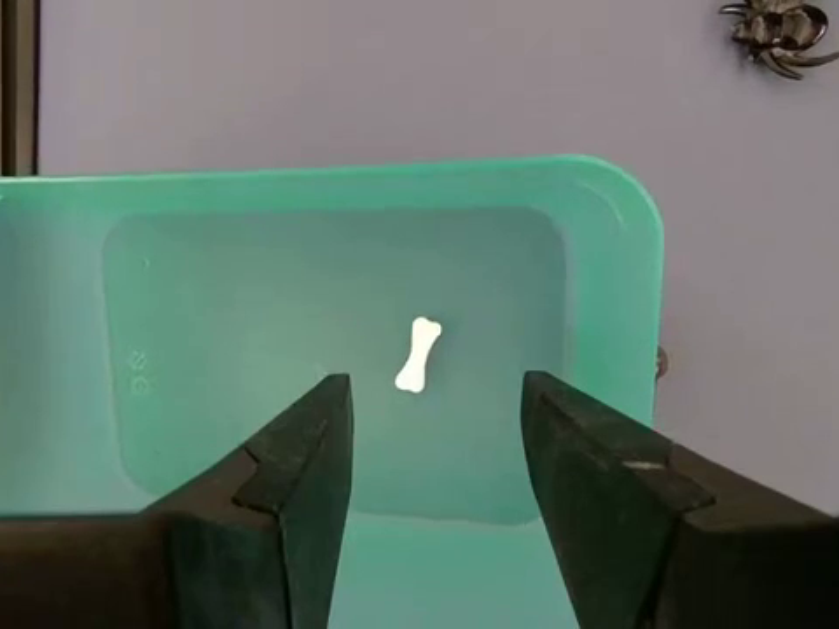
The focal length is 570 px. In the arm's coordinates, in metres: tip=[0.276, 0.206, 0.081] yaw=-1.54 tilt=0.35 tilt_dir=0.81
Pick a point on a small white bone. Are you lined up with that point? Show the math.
Small white bone: at (425, 329)
Where the gripper would land: (473, 343)
Gap right in the image ≈ -0.016 m
Gap up in the image ≈ 0.003 m
Image right, in the arm's axes = (cos(yaw), sin(yaw)) = (cos(-1.54), sin(-1.54)) = (0.031, -1.000)
Image up, in the arm's axes = (-sin(yaw), cos(yaw)) = (1.000, 0.031)
Move = gap right * image right + gap up * image up = -0.016 * (0.031, -1.000) + 0.003 * (1.000, 0.031) = (0.003, 0.016) m
Target = tip + move = (0.276, 0.206) + (0.003, 0.016) = (0.279, 0.222) m
Distance to move = sqrt(0.003^2 + 0.016^2) = 0.016 m
Lined up (within 0.02 m)? 0.016 < 0.02, so yes
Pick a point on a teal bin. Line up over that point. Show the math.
Teal bin: at (137, 304)
Where the gripper would land: (473, 343)
Gap right in the image ≈ -0.125 m
Gap up in the image ≈ 0.009 m
Image right, in the arm's axes = (cos(yaw), sin(yaw)) = (cos(-1.54), sin(-1.54)) = (0.031, -1.000)
Image up, in the arm's axes = (-sin(yaw), cos(yaw)) = (1.000, 0.031)
Move = gap right * image right + gap up * image up = -0.125 * (0.031, -1.000) + 0.009 * (1.000, 0.031) = (0.005, 0.125) m
Target = tip + move = (0.276, 0.206) + (0.005, 0.125) = (0.281, 0.331) m
Distance to move = sqrt(0.005^2 + 0.125^2) = 0.125 m
Already lined up (within 0.02 m)? 0.125 >= 0.02, so no
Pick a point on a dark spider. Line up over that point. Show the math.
Dark spider: at (766, 32)
Where the gripper would land: (473, 343)
Gap right in the image ≈ 0.079 m
Gap up in the image ≈ 0.092 m
Image right, in the arm's axes = (cos(yaw), sin(yaw)) = (cos(-1.54), sin(-1.54)) = (0.031, -1.000)
Image up, in the arm's axes = (-sin(yaw), cos(yaw)) = (1.000, 0.031)
Move = gap right * image right + gap up * image up = 0.079 * (0.031, -1.000) + 0.092 * (1.000, 0.031) = (0.094, -0.076) m
Target = tip + move = (0.276, 0.206) + (0.094, -0.076) = (0.370, 0.130) m
Distance to move = sqrt(0.094^2 + (-0.076)^2) = 0.121 m
Already lined up (within 0.02 m)? 0.121 >= 0.02, so no
